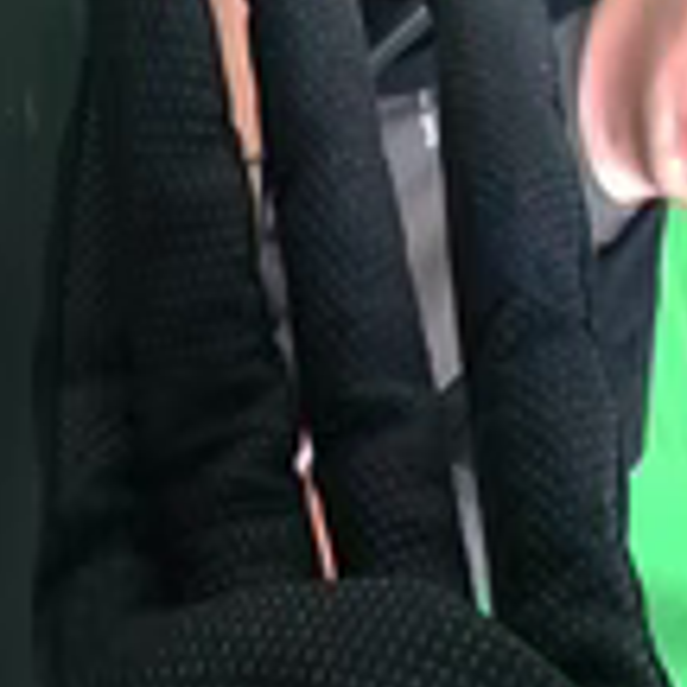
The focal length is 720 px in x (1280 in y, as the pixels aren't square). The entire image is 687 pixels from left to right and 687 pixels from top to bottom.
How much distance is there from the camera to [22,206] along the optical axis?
30.0cm

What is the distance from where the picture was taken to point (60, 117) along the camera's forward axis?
343mm

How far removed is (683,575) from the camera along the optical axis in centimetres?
145.1

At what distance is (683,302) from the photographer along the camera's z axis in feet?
4.485
